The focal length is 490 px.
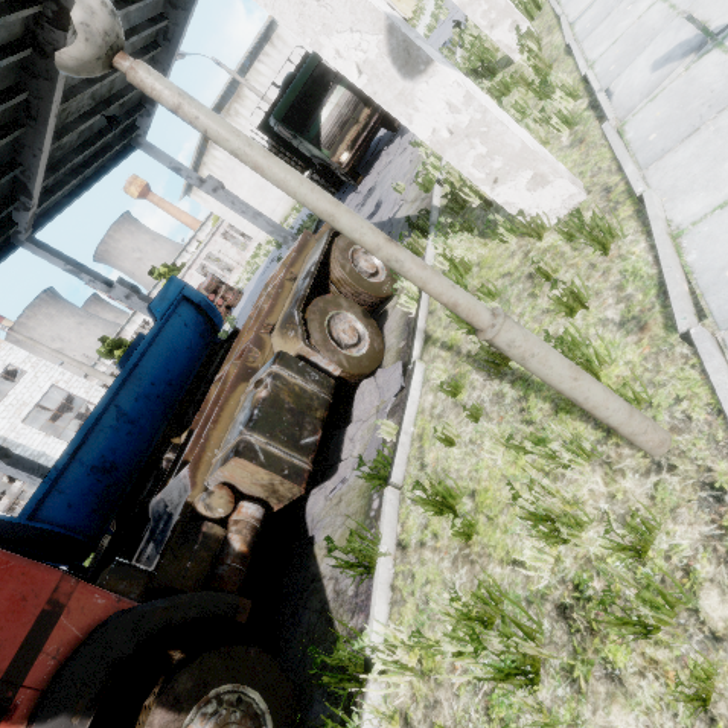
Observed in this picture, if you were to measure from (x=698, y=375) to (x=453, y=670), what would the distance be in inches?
92.7

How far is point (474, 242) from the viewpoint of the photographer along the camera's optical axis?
5.83 meters

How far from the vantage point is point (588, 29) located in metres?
6.57

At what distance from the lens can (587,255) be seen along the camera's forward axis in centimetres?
410

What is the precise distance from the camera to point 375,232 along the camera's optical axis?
203 centimetres

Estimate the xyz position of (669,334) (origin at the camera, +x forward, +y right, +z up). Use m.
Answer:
(3.01, 1.94, 0.20)

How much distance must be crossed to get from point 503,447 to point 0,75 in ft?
43.4

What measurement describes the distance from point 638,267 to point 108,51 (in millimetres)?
3508

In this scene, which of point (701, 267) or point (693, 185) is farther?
point (693, 185)

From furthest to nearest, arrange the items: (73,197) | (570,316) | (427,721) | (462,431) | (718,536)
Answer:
1. (73,197)
2. (462,431)
3. (570,316)
4. (427,721)
5. (718,536)

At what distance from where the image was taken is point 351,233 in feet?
6.60

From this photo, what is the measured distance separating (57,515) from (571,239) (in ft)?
28.2

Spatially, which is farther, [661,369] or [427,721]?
[427,721]

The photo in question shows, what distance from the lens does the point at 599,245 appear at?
3.80 meters

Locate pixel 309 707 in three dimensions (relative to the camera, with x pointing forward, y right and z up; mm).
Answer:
(4361, -435, -2821)

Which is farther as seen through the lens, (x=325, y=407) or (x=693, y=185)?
(x=325, y=407)

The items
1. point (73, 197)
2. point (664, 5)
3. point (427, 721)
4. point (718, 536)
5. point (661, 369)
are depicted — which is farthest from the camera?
point (73, 197)

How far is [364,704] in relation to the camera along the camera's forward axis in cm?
335

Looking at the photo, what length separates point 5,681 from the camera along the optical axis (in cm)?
332

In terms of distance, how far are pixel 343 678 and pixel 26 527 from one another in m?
6.59

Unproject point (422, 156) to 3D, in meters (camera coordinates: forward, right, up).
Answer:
(11.24, 1.42, 5.03)

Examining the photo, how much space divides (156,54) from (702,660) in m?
20.9

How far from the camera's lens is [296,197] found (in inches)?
76.1
